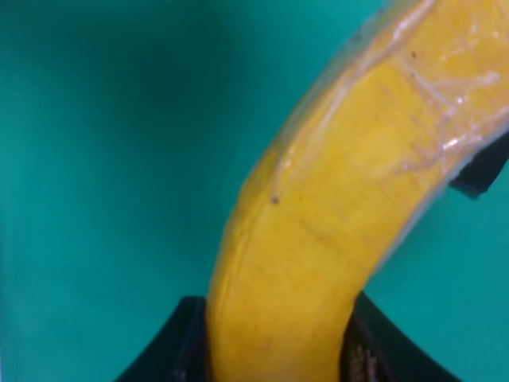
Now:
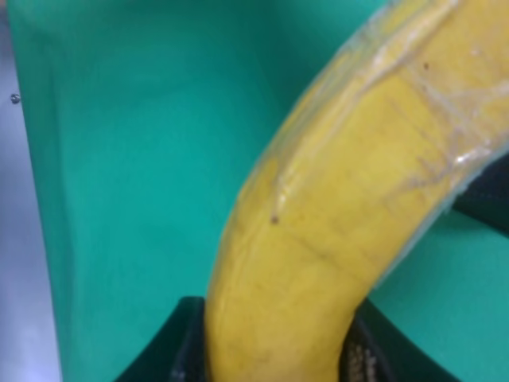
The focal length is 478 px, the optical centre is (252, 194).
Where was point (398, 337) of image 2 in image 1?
on the gripper
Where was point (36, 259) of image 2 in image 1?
out of view
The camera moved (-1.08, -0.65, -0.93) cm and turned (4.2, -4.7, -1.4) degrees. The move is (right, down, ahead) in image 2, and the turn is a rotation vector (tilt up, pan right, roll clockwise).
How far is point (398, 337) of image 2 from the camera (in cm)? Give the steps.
Same point in image 1: it moves with the camera, so can't triangulate
Depth by eye ~ 9.8 cm
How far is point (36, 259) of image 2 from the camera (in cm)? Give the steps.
Same point in image 1: out of view, so can't triangulate
Depth by eye ~ 26.8 cm
